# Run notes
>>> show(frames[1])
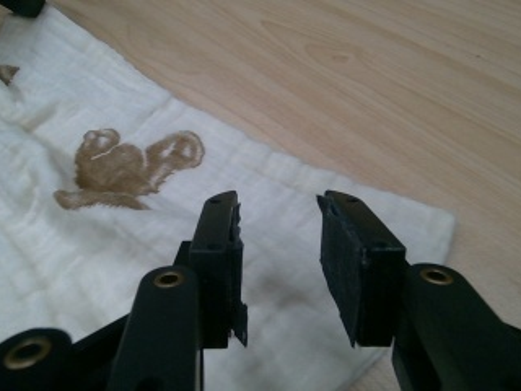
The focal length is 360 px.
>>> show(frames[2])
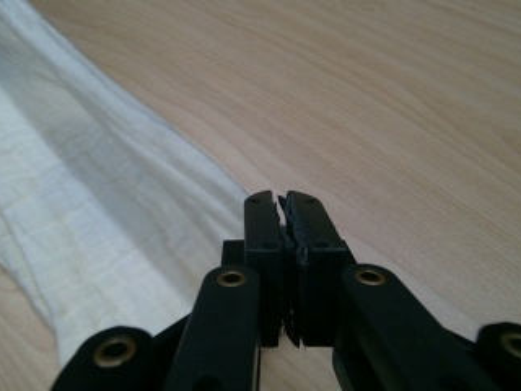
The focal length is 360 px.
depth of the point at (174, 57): 25.6 centimeters
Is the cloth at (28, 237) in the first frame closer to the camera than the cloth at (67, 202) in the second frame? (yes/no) yes
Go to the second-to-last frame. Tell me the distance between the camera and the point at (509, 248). 14.8 centimeters
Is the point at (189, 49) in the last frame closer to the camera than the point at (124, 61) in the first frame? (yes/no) no
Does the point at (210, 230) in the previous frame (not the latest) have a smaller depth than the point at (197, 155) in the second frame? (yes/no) yes
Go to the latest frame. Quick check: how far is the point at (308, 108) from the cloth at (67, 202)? 14.9 centimeters
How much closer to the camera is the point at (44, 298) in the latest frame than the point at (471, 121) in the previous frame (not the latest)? 2.8 centimeters
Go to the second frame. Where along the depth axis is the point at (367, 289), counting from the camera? 6.6 centimeters
